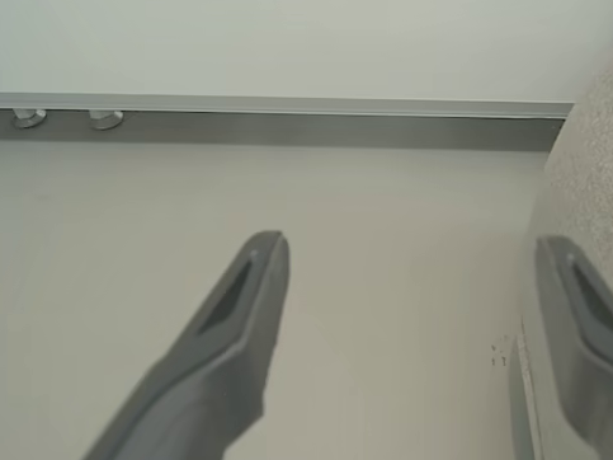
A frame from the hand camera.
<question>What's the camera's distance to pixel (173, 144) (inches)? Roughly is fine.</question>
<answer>29</answer>
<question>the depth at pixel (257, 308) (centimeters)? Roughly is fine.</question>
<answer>9</answer>
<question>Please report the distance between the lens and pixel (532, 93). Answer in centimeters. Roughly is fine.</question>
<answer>60</answer>
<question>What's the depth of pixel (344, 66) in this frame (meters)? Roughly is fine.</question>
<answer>0.61</answer>
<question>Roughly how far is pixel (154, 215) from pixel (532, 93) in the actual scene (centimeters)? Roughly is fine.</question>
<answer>40</answer>
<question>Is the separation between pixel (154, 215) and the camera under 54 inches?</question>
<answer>Yes.</answer>
